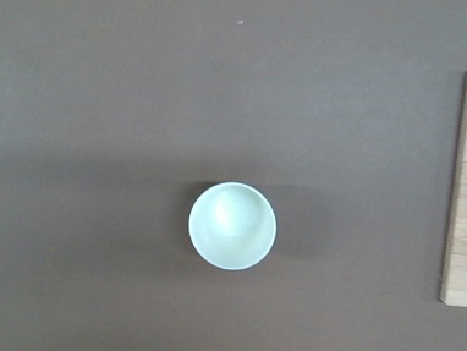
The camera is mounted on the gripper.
### What's the minimum gripper opening that fits around the white cup at (231, 217)?
About 80 mm across.

